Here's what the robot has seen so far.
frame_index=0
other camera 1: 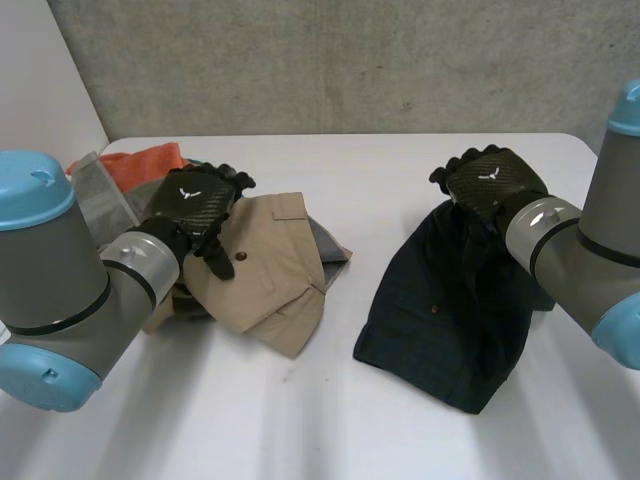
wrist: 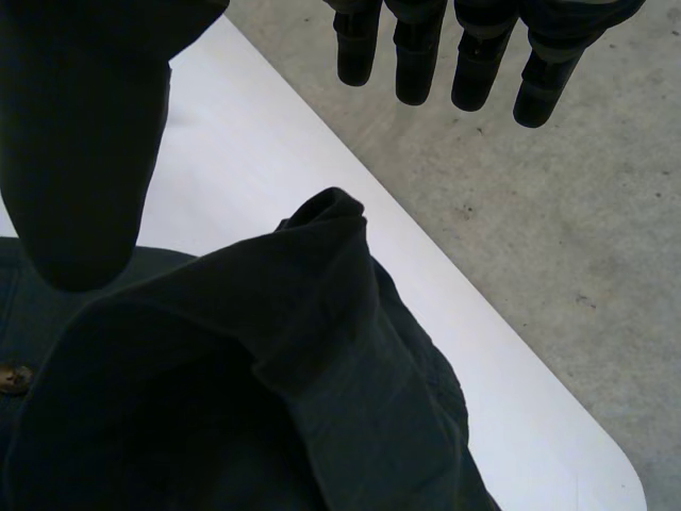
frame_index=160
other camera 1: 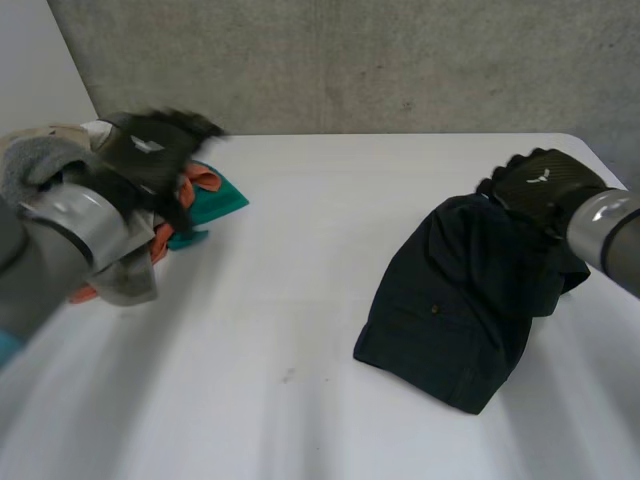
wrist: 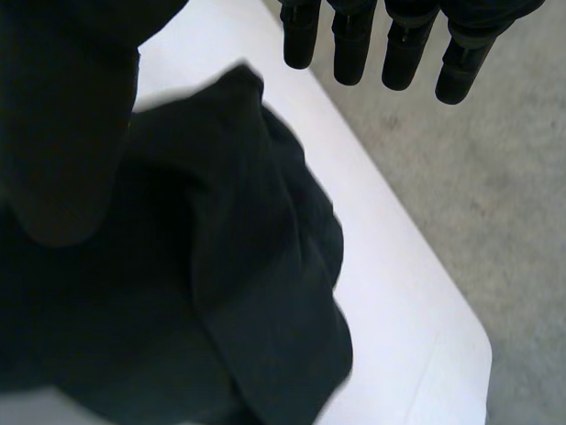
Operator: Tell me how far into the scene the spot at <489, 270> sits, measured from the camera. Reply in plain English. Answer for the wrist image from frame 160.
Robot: The z-distance from the camera to the spot at <489, 270> is 63.5 centimetres.
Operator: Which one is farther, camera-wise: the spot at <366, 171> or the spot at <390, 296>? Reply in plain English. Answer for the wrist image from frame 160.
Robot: Looking at the spot at <366, 171> and the spot at <390, 296>, the one further back is the spot at <366, 171>.
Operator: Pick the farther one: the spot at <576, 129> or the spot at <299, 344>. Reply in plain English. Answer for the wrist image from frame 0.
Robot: Between the spot at <299, 344> and the spot at <576, 129>, the one that lies farther from the camera is the spot at <576, 129>.
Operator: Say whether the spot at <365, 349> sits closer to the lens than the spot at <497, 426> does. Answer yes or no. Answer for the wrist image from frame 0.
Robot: Yes.
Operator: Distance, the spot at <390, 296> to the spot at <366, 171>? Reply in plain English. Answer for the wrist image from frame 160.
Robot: Straight-line distance, the spot at <390, 296> to the spot at <366, 171>: 24.0 centimetres.
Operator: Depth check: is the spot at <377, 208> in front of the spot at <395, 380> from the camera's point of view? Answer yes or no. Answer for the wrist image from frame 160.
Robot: No.
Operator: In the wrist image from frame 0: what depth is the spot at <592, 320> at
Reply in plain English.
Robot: The distance between the lens and the spot at <592, 320> is 59.3 centimetres.
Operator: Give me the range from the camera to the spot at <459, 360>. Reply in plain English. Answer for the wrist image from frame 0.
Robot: In camera coordinates, the spot at <459, 360> has a depth of 51.4 centimetres.
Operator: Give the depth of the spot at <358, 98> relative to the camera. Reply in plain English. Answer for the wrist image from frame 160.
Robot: The spot at <358, 98> appears at a camera distance of 67.8 centimetres.
